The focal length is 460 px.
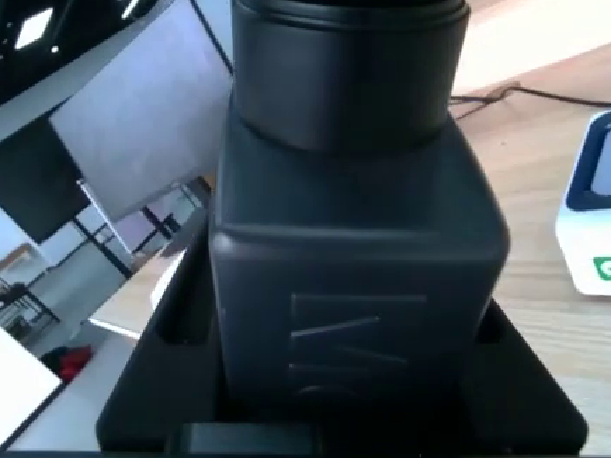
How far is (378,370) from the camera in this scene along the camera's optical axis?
68mm

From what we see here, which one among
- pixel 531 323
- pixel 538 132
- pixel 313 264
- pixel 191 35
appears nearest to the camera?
pixel 313 264

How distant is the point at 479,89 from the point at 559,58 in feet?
0.35

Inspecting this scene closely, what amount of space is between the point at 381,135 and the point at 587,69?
1.823 ft

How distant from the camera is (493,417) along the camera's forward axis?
6.9cm

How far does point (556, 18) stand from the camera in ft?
1.78

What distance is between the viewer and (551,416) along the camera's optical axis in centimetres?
7.0

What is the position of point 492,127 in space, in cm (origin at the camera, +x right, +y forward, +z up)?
(21.9, 54.5, 12.0)

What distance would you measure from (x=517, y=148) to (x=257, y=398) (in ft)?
1.56

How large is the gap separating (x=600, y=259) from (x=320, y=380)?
0.869 feet

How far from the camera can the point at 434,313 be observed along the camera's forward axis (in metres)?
0.06

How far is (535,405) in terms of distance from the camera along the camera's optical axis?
0.235ft

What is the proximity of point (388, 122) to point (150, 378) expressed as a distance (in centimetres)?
5.3

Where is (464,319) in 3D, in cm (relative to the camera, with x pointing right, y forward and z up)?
(2.1, 6.2, -1.2)

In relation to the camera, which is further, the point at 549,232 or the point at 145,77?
the point at 145,77

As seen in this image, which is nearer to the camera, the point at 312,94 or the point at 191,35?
the point at 312,94

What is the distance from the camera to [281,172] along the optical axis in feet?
0.20

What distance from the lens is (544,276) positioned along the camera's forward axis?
338mm

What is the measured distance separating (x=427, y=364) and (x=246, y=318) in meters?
0.03

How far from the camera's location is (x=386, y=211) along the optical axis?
5.8 cm

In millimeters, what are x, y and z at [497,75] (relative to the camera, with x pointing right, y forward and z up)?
(259, 623, 207)

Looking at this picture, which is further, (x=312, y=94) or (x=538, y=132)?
(x=538, y=132)

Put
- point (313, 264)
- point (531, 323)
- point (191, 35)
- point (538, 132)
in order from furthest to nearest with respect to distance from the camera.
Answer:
point (191, 35), point (538, 132), point (531, 323), point (313, 264)
